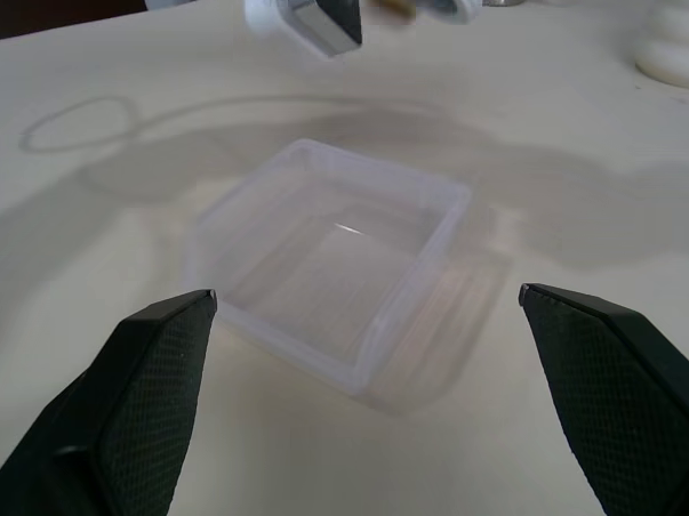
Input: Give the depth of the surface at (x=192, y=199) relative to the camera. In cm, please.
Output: 29.0 cm
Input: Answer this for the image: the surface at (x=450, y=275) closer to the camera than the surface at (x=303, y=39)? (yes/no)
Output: no
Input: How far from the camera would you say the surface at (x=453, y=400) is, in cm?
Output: 18.5 cm
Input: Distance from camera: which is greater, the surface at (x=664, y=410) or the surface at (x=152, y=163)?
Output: the surface at (x=152, y=163)
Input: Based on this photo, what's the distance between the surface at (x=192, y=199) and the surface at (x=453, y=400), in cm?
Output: 20.1 cm
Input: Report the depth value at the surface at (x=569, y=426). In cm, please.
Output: 8.4 cm
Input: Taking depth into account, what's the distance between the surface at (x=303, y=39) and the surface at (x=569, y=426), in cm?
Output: 15.2 cm
